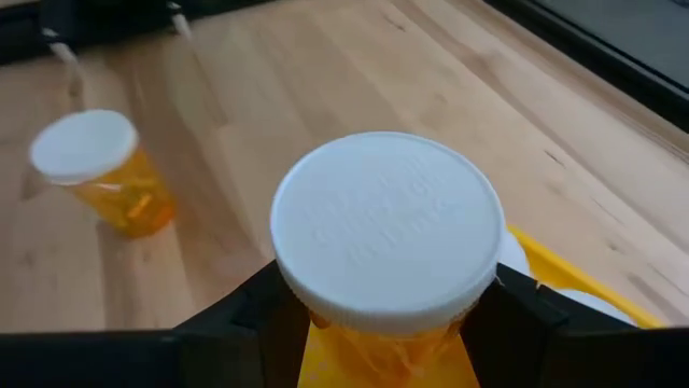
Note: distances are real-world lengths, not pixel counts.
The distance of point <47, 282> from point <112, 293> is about 4.0 centimeters.
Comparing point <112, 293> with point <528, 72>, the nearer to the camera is point <112, 293>.
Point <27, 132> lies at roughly 26.8 centimeters from the camera.
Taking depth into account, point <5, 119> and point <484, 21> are 43.7 centimeters apart.
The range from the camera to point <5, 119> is 27.6 centimeters.
